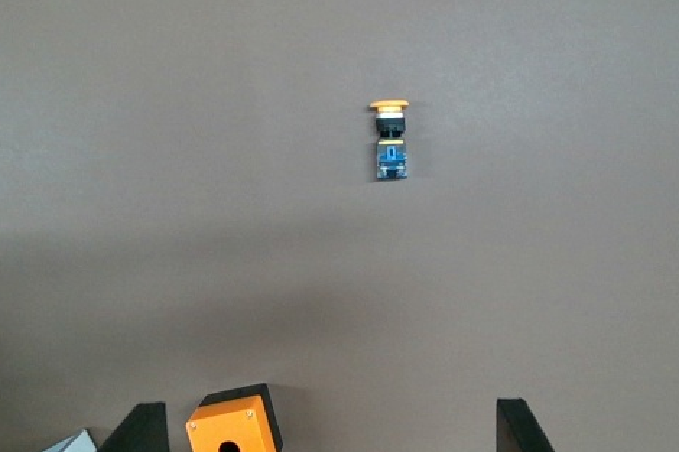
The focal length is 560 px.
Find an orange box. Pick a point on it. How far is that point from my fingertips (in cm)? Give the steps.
Where the fingertips would meet: at (331, 410), depth ≈ 16.4 cm
Orange box: at (236, 439), depth ≈ 55.3 cm
Forward = object depth - fingertip depth = 55.3 - 16.4 = 38.9 cm
Right of the fingertips ≈ -12.1 cm
Down from the fingertips ≈ 17.1 cm
Total distance = √(forward² + right² + down²) = √(38.9² + (-12.1)² + 17.1²) = 44.2 cm
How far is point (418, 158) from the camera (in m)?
0.580
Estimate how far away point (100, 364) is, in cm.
61.3
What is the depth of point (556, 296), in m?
0.592
